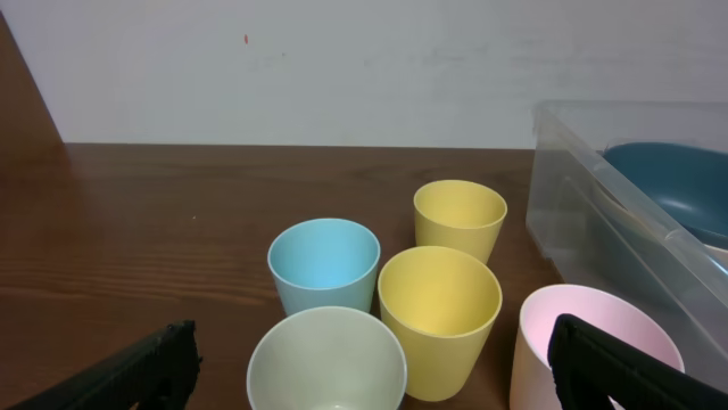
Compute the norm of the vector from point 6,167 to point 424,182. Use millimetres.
Just about 610 mm.
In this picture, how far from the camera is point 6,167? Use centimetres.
Depth: 53.7 cm.
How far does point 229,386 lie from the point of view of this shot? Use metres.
Roughly 0.260 m from the viewpoint.
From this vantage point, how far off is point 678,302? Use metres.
Maybe 0.192 m.
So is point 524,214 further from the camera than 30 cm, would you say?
Yep.
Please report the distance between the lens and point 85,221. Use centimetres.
Its depth is about 42.9 cm.
